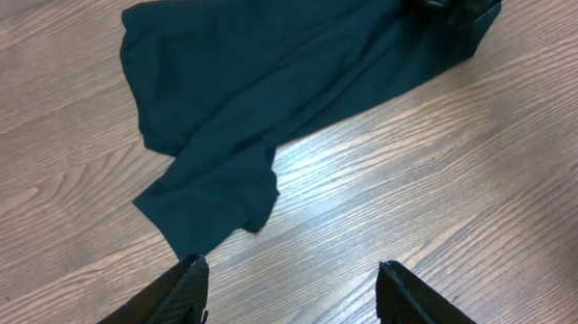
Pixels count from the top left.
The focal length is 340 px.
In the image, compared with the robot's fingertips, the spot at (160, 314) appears lower.
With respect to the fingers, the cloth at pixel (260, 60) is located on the left.
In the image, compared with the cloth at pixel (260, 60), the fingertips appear lower.
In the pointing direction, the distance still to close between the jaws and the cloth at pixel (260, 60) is 0.413m.
